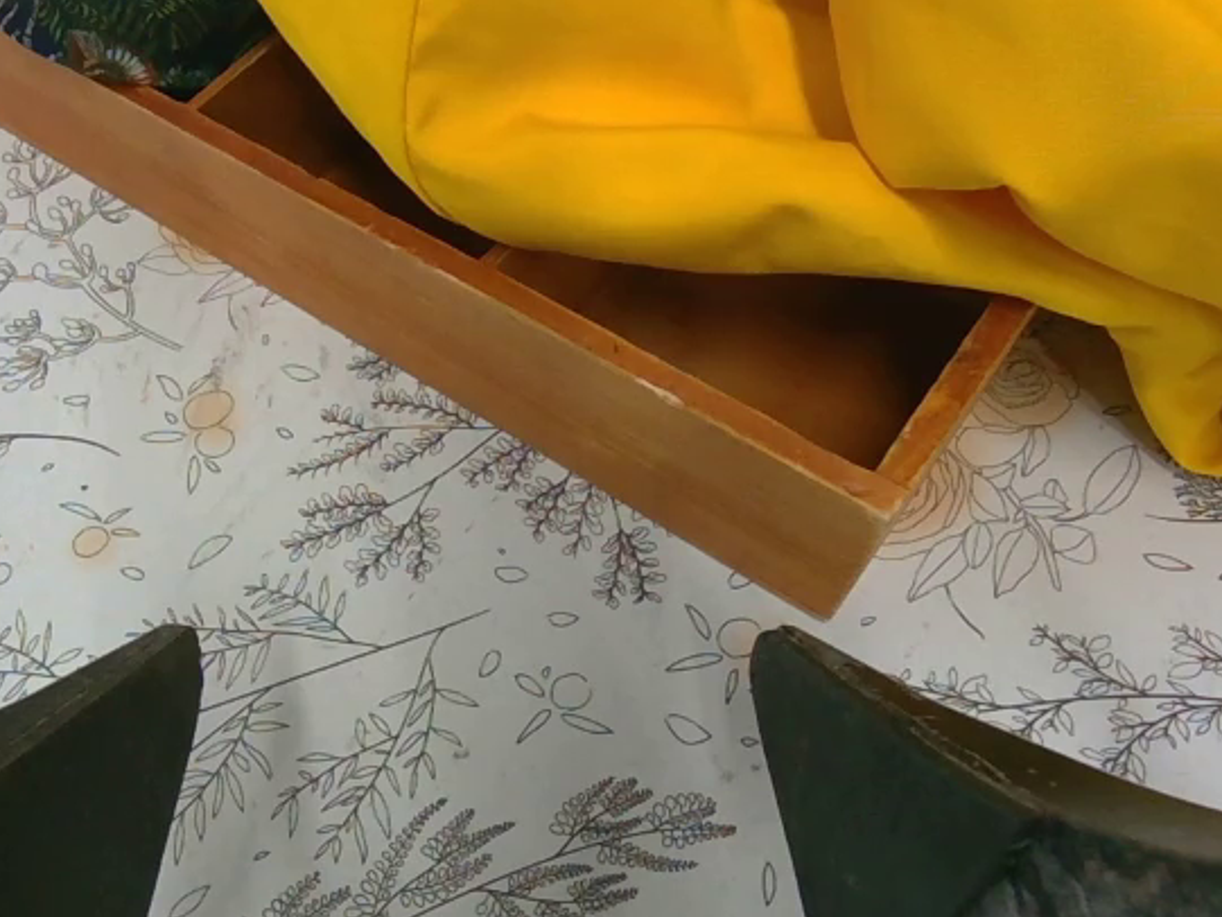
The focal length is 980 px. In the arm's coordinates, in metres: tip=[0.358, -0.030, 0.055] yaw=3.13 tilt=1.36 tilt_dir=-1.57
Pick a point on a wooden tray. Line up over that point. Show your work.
Wooden tray: at (529, 360)
Going straight down, the gripper lands at: (504, 745)
Error right in the picture ~ 0.010 m
Error up in the picture ~ 0.068 m
Picture right, in the arm's axes = (cos(yaw), sin(yaw)) = (cos(3.13), sin(3.13)) = (-1.000, 0.012)
Picture up, in the arm's axes = (-sin(yaw), cos(yaw)) = (-0.012, -1.000)
Move = error right * picture right + error up * picture up = 0.010 * (-1.000, 0.012) + 0.068 * (-0.012, -1.000) = (-0.011, -0.068) m
New position = tip + move = (0.358, -0.030) + (-0.011, -0.068) = (0.347, -0.098) m
Distance to move = sqrt((-0.011)**2 + (-0.068)**2) = 0.069 m
Lined up already (within 0.02 m)? 0.069 >= 0.02, so no
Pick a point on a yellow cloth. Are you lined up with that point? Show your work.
Yellow cloth: at (915, 136)
Going straight down, the gripper lands at: (504, 745)
Error right in the picture ~ 0.076 m
Error up in the picture ~ 0.078 m
Picture right, in the arm's axes = (cos(yaw), sin(yaw)) = (cos(3.13), sin(3.13)) = (-1.000, 0.012)
Picture up, in the arm's axes = (-sin(yaw), cos(yaw)) = (-0.012, -1.000)
Move = error right * picture right + error up * picture up = 0.076 * (-1.000, 0.012) + 0.078 * (-0.012, -1.000) = (-0.077, -0.077) m
New position = tip + move = (0.358, -0.030) + (-0.077, -0.077) = (0.281, -0.107) m
Distance to move = sqrt((-0.077)**2 + (-0.077)**2) = 0.109 m
Lined up (within 0.02 m)? 0.109 >= 0.02, so no
